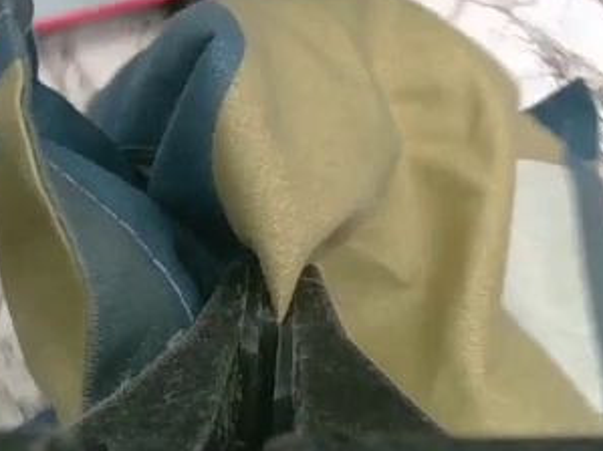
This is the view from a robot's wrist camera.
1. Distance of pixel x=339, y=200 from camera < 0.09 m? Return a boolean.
false
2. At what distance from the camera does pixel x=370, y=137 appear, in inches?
The camera is 6.3 in from pixel x=370, y=137.
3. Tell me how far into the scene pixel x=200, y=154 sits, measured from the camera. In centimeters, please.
It's 13.8 cm away.
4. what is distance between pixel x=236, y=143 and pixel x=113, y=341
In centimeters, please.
The distance is about 3.4 cm.
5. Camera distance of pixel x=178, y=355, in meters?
The camera is 0.102 m from pixel x=178, y=355.
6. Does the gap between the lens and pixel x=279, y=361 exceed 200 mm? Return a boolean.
false
